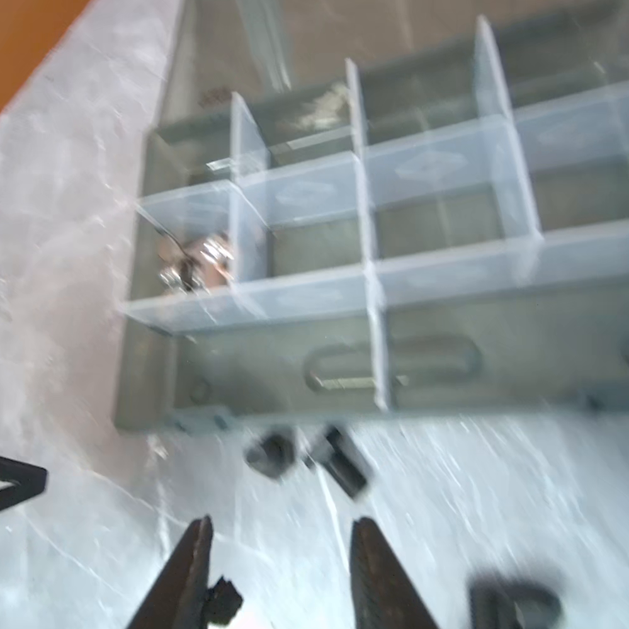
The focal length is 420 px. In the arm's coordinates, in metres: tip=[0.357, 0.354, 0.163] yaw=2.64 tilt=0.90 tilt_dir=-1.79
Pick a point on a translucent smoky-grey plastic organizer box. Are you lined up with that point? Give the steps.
Translucent smoky-grey plastic organizer box: pixel (507, 376)
Going straight down, the gripper lands at: (370, 505)
Offset right in the picture: about 0.077 m
Offset up in the picture: about 0.058 m
Picture right, in the arm's axes = (cos(yaw), sin(yaw)) = (cos(2.64), sin(2.64)) = (-0.877, 0.481)
Picture up, in the arm's axes = (-sin(yaw), cos(yaw)) = (-0.481, -0.877)
Move = offset right * picture right + offset up * picture up = 0.077 * (-0.877, 0.481) + 0.058 * (-0.481, -0.877) = (-0.095, -0.014) m
Goal = tip + move = (0.357, 0.354) + (-0.095, -0.014) = (0.262, 0.340) m
Length of the move = sqrt((-0.095)^2 + (-0.014)^2) = 0.096 m
Lined up (within 0.02 m)? 0.096 >= 0.02, so no
